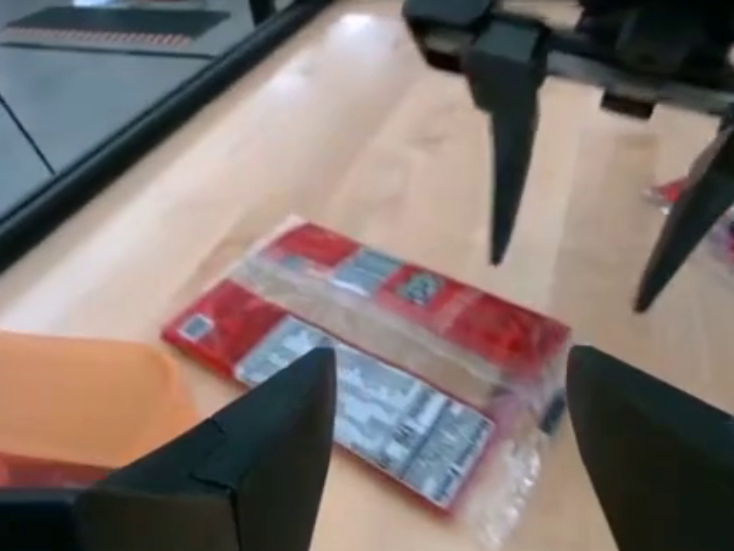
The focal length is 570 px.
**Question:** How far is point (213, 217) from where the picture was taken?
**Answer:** 0.355 m.

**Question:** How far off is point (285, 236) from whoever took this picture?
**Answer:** 0.324 m.

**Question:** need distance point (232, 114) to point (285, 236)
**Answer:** 0.184 m.

